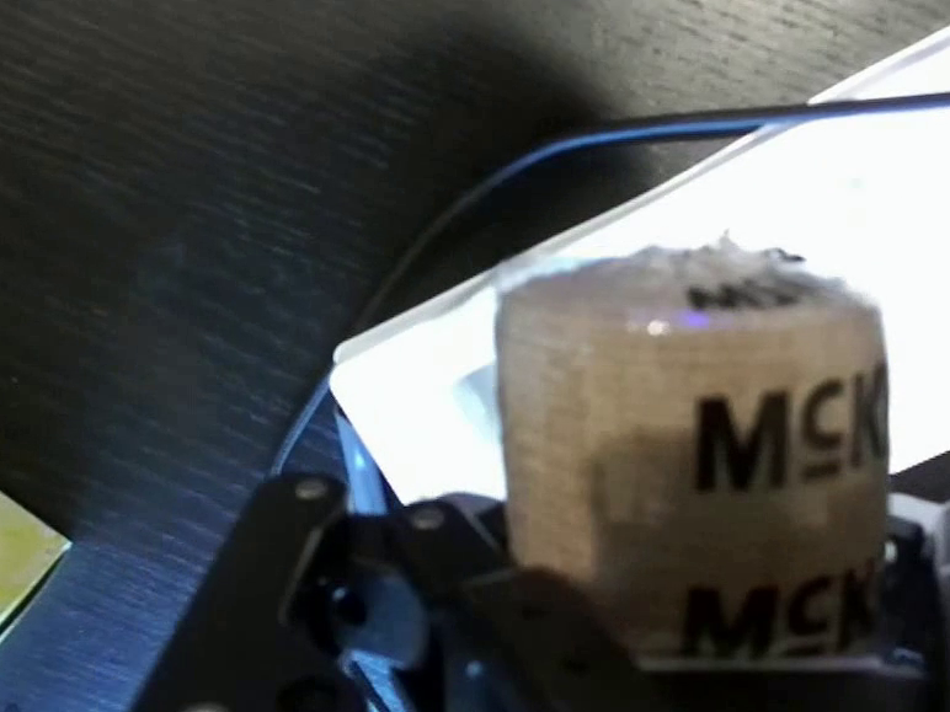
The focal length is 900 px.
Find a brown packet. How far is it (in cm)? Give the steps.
Pixel: (670, 449)
Edges: (505, 464), (888, 448)
Size in the image = √((888 - 505)² + (464 - 448)²) = 383 px
Real size ≈ 5.0 cm
Depth = focal length × real size / size in the image = 900 × 5.0 / 383 = 11.7 cm
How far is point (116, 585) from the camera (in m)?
0.274
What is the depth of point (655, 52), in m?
0.219
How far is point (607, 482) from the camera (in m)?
0.111
